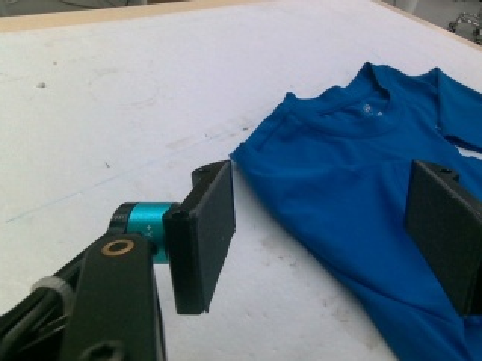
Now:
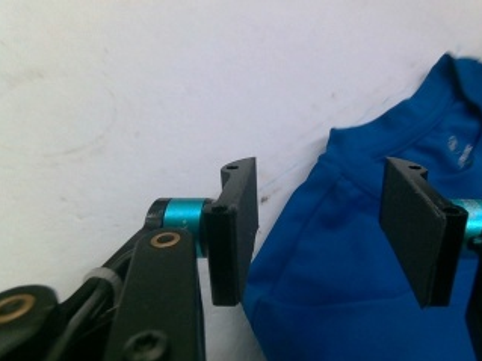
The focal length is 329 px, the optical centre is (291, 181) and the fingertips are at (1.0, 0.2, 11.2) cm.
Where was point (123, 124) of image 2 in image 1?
[163, 93]
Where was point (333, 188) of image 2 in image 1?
[284, 118]
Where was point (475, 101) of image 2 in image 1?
[385, 88]
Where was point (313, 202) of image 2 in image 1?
[273, 126]
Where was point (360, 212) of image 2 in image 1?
[303, 135]
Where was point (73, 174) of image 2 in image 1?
[137, 113]
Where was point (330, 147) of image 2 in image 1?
[285, 100]
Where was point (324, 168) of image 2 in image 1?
[280, 109]
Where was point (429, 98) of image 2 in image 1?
[356, 88]
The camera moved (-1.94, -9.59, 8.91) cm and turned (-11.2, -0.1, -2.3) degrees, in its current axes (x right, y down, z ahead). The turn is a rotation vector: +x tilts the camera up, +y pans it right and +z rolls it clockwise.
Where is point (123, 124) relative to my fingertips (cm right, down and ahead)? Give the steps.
In image 1: (163, 93)
Lens distortion: small
Corrected for the turn = (163, 93) rotated by (11.2, 0.1, 2.3) degrees = (159, 14)
Disparity in y = 14 - 124 = -110 px
Pixels from centre = 14 - 181 = -167 px
Depth = (focal length * move down - pixels from centre * move ahead) / disparity = (329 * (-9.59) - (-167) * 8.91) / (-110) = (-3155.11 - (-1487.97)) / (-110) = -1667.14 / (-110) = 15.2 cm
Right of the camera = (x - centre x) * depth / focal length = (123 - 291) * 15.2 / 329 = -7.8 cm
Down from the camera = (y - centre y) * depth / focal length = (124 - 181) * 15.2 / 329 = -2.6 cm
From the fingertips = (right, down, depth) - fingertips = (-7.8, -2.6, 15.2) - (1.0, 0.2, 11.2) = (-8.8, -2.8, 4.0) cm
If I closed now, would that point be between the fingertips? no
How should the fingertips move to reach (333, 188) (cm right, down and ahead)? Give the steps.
In image 1: (284, 118)
Lens distortion: small
Corrected for the turn = (284, 118) rotated by (11.2, 0.1, 2.3) degrees = (288, 48)
Disparity in y = 48 - 188 = -140 px
Pixels from centre = 48 - 181 = -133 px
Depth = (focal length * move down - pixels from centre * move ahead) / disparity = (329 * (-9.59) - (-133) * 8.91) / (-140) = (-3155.11 - (-1185.03)) / (-140) = -1970.08 / (-140) = 14.1 cm
Right of the camera = (x - centre x) * depth / focal length = (333 - 291) * 14.1 / 329 = 1.8 cm
Down from the camera = (y - centre y) * depth / focal length = (188 - 181) * 14.1 / 329 = 0.3 cm
From the fingertips = (right, down, depth) - fingertips = (1.8, 0.3, 14.1) - (1.0, 0.2, 11.2) = (0.8, 0.1, 2.9) cm
If I closed now, would that point be between the fingertips? no
